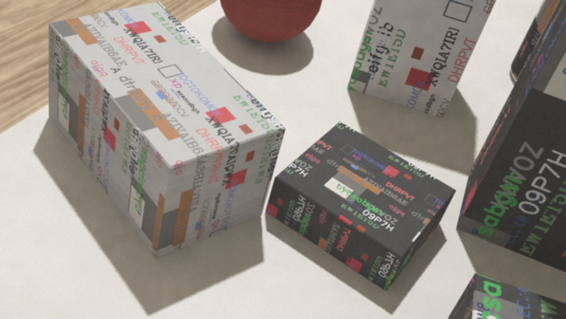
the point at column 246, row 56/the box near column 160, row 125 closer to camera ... the box near column 160, row 125
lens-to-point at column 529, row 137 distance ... 0.400 m
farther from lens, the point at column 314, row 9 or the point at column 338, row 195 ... the point at column 314, row 9
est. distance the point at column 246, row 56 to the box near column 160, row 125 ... 0.190 m
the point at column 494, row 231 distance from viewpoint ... 0.446 m
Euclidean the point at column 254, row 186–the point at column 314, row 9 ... 0.185 m
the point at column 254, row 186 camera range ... 0.401 m
